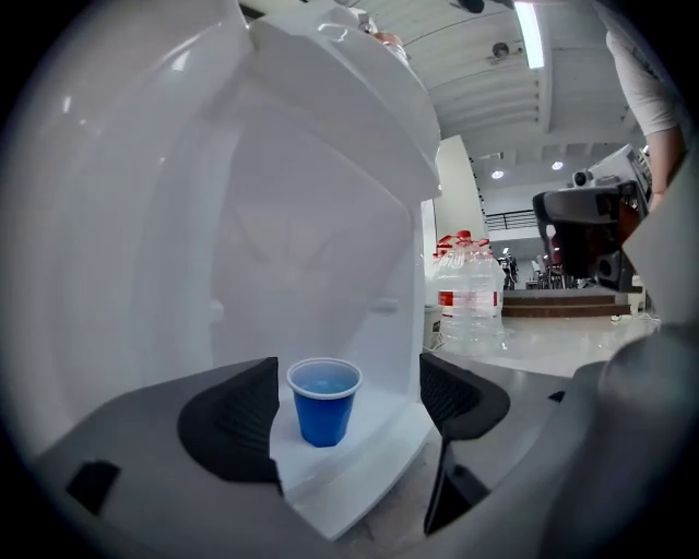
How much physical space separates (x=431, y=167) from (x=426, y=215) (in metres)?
1.46

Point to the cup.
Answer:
(323, 400)

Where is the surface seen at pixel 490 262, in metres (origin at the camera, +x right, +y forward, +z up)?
(0.567, 0.553, 0.065)

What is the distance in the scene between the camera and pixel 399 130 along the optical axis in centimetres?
12.5

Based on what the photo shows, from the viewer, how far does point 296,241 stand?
0.825 ft

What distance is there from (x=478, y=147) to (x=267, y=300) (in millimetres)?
3779

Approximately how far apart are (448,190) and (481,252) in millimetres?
1085

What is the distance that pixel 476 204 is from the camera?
1115 millimetres

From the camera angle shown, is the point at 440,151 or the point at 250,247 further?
the point at 440,151

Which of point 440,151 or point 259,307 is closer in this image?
point 259,307

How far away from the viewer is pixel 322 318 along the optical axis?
27.7cm

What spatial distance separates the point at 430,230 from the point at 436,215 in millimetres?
157

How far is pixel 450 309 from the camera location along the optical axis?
0.56 m

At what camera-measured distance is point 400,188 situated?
213 millimetres

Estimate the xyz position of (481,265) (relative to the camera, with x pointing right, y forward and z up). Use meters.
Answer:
(0.498, 0.538, 0.048)

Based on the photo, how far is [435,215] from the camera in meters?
1.37

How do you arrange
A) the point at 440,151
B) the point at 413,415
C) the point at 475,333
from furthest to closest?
1. the point at 440,151
2. the point at 475,333
3. the point at 413,415

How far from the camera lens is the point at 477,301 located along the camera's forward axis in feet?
1.70
